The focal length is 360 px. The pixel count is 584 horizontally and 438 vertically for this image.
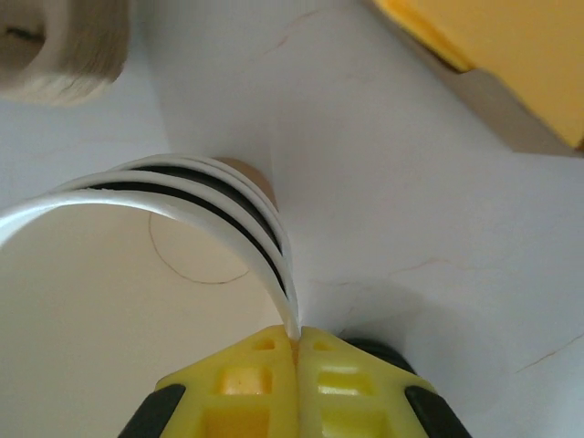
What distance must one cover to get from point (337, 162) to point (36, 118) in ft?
0.640

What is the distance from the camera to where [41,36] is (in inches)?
6.92

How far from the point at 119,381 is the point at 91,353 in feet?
0.042

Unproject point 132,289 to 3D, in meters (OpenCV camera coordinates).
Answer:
(-0.058, 0.026, 0.132)

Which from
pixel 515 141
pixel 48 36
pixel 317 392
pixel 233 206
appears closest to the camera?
pixel 317 392

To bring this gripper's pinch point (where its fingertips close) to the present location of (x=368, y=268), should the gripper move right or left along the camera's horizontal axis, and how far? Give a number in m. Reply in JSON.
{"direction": "right", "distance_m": 0.050}

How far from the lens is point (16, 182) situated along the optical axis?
0.240 meters

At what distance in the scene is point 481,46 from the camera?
16.1cm

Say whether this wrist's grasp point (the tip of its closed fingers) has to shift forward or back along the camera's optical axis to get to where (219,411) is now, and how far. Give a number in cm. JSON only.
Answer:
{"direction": "back", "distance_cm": 3.5}

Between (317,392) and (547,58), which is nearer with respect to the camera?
(317,392)

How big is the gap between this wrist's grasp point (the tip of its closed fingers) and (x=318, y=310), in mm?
154

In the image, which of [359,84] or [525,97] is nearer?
[525,97]

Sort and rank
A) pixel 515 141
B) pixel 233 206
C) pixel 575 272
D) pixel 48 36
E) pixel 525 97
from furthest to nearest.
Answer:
pixel 575 272
pixel 515 141
pixel 525 97
pixel 48 36
pixel 233 206

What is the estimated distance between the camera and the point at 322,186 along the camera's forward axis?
22.6 cm

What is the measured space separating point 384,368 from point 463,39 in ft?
0.512

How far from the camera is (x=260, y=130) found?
0.724 feet

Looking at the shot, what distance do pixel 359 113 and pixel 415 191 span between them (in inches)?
2.31

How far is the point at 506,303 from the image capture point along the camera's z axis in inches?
9.21

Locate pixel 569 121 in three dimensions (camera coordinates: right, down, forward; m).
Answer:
(0.127, -0.044, 0.161)

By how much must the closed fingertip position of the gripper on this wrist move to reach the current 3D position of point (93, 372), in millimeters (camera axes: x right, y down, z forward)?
(-64, 15, 19)

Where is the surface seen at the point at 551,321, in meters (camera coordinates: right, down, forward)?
(0.173, 0.068, 0.235)

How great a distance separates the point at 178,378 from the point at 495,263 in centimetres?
22.3

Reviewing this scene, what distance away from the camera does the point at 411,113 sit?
0.694 feet

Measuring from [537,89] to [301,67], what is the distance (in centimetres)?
12.1

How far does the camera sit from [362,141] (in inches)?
8.57

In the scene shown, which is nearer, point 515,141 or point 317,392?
point 317,392

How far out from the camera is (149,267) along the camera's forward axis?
0.458ft
